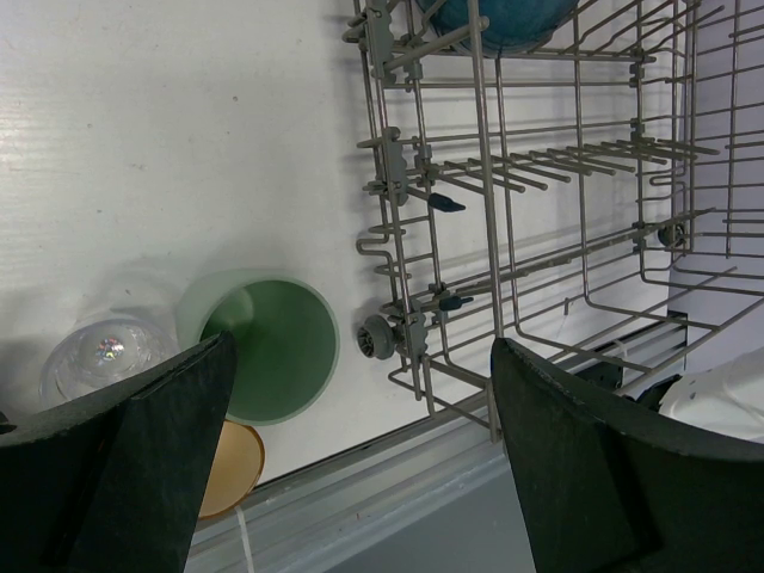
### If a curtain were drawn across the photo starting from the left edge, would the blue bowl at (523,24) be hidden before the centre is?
no

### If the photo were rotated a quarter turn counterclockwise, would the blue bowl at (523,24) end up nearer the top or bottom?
top

